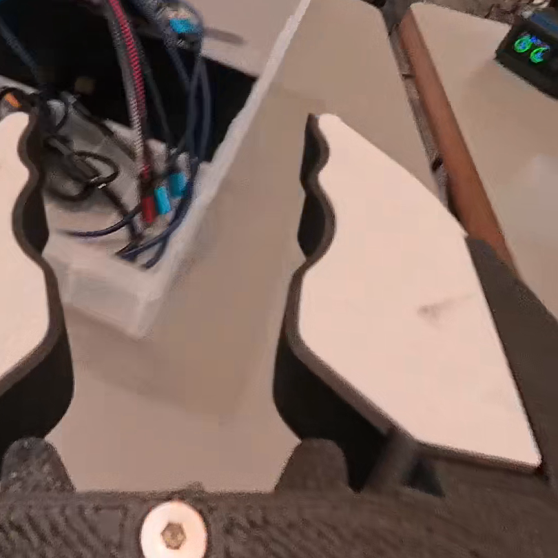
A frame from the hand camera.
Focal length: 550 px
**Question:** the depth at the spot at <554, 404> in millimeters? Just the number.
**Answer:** 78

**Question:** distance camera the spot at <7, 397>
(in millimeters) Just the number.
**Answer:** 67

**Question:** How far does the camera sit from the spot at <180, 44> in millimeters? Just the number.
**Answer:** 286

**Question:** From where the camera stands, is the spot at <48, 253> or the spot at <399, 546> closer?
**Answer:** spot at <399, 546>

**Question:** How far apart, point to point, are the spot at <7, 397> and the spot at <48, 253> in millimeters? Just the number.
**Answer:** 183

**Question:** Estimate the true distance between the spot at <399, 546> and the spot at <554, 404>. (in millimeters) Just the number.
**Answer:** 30

